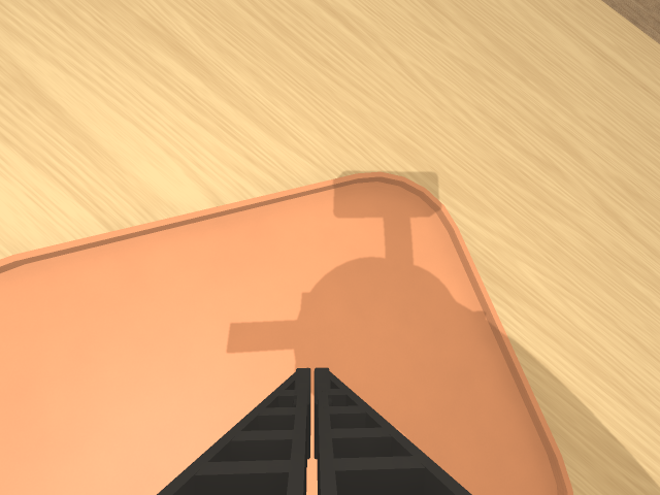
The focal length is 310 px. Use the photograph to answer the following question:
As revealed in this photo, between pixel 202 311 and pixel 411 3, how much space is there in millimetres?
315

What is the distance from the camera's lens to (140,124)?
20.6cm

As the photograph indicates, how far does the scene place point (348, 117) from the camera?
0.777ft

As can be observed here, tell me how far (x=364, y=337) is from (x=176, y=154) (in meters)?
0.168

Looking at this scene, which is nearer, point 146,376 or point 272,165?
point 146,376

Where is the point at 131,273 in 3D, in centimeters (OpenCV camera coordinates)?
(-11.2, 1.5, 17.7)

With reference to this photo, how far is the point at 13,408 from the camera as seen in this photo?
0.151 m

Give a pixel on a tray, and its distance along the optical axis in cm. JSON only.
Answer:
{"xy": [238, 320], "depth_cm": 18.0}

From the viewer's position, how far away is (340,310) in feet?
0.630

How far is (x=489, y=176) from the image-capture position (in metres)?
0.244

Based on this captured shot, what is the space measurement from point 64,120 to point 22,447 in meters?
0.183

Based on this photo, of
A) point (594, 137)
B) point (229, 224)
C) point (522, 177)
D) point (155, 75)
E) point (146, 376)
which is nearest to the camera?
point (146, 376)

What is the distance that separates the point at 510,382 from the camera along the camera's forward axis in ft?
0.651

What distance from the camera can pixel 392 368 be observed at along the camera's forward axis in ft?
0.616

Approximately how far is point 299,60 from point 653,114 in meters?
0.338

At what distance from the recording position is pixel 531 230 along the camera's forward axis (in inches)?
9.35

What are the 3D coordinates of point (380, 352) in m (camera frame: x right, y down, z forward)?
(0.030, 0.063, 0.189)

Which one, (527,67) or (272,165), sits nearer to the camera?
(272,165)
